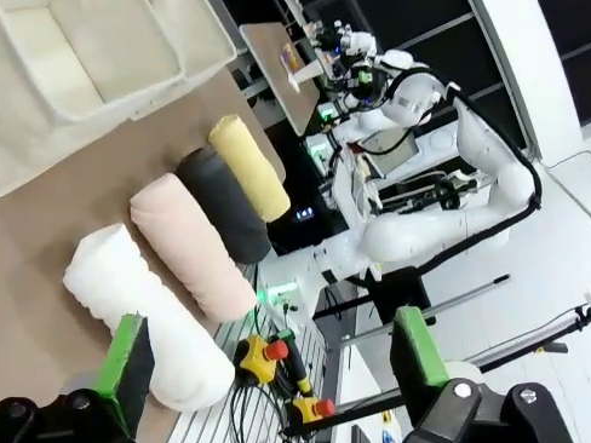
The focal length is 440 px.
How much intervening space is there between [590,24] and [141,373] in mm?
4913

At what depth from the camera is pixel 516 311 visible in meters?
2.734

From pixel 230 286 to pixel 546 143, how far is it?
14.520ft

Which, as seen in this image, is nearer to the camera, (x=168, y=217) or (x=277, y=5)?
(x=168, y=217)

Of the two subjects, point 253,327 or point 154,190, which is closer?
point 154,190

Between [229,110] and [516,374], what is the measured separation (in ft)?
7.682

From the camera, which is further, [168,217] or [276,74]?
[276,74]

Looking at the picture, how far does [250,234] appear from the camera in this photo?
69.2cm

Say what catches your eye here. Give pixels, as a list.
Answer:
- white towel (141,309)

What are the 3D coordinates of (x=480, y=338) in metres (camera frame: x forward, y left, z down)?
(2.753, -1.261, 0.799)

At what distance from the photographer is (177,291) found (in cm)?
56.1

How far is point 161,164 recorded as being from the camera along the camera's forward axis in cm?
64.7

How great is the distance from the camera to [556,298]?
2604 millimetres

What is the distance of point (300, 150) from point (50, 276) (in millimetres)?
1766

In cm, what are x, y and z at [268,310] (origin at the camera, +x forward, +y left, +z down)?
(106.3, 6.5, 21.9)

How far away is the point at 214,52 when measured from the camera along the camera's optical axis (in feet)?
2.603

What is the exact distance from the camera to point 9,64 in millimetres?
272

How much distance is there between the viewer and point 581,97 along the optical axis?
375.8 cm
